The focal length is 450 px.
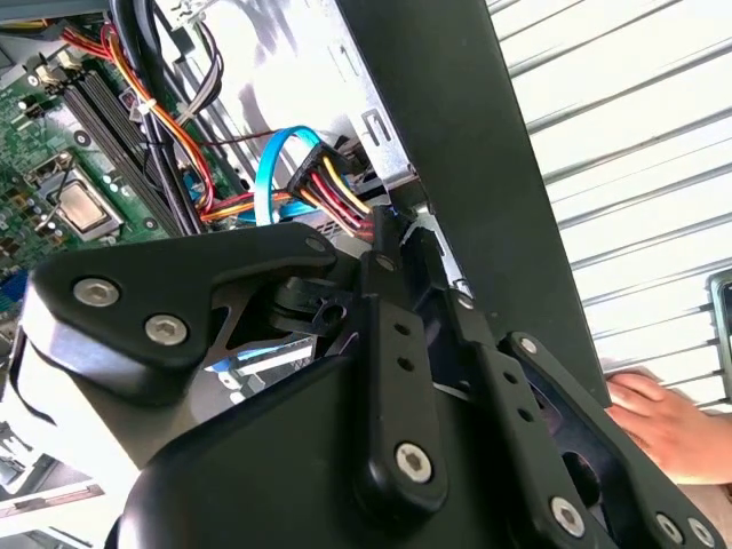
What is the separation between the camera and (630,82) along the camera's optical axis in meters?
0.282

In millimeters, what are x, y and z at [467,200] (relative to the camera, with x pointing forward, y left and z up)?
(151, -34, 24)

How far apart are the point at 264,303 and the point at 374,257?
1.23 inches

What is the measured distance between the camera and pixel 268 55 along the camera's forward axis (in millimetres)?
294

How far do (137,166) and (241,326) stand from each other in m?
0.269

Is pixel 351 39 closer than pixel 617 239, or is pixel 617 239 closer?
pixel 351 39

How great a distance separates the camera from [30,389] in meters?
0.077

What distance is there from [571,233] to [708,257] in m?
0.105

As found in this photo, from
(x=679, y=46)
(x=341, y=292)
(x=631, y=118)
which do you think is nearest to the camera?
(x=341, y=292)

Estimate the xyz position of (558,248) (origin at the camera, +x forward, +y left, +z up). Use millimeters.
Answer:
(157, -68, 8)

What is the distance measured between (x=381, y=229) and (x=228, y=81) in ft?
0.735

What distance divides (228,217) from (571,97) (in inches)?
9.21

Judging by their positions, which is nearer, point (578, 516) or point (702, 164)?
point (578, 516)

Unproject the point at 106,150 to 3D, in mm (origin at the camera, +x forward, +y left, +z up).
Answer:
(318, 183, 86)

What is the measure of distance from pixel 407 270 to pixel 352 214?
0.033 metres

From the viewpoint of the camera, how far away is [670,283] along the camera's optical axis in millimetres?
355

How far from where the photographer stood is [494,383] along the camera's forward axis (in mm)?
90

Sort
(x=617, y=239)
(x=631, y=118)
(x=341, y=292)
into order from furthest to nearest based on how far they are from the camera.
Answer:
1. (x=617, y=239)
2. (x=631, y=118)
3. (x=341, y=292)

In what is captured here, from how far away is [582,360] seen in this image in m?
0.182

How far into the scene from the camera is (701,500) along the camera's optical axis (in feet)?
1.448

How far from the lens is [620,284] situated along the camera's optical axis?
0.362 meters

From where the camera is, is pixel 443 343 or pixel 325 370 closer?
pixel 325 370

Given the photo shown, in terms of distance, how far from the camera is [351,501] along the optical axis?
0.062 meters
